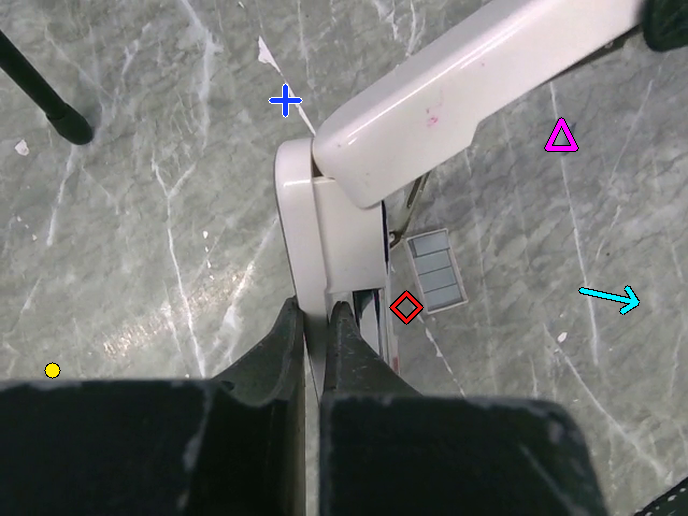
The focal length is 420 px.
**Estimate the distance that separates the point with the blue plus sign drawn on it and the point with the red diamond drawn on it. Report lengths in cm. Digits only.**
17.0

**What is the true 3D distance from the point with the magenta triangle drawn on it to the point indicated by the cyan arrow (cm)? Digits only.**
13.7

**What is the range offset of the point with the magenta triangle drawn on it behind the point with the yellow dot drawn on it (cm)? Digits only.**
4.5

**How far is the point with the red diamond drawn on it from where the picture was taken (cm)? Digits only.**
29.5

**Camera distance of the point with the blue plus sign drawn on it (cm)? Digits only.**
29.9

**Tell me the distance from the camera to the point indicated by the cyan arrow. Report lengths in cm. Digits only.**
31.0

